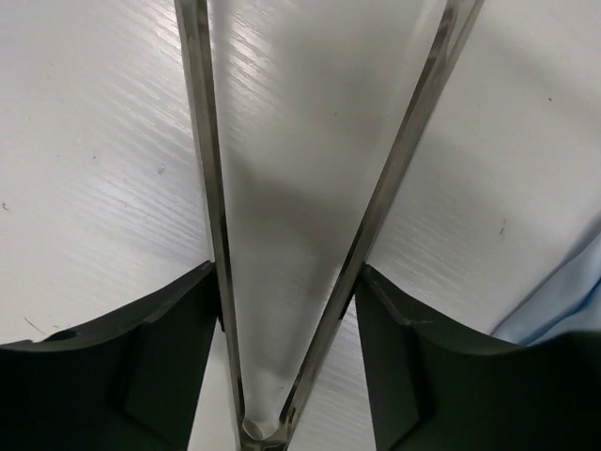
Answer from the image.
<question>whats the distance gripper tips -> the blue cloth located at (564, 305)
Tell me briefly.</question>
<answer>About 11.1 centimetres from the blue cloth.</answer>
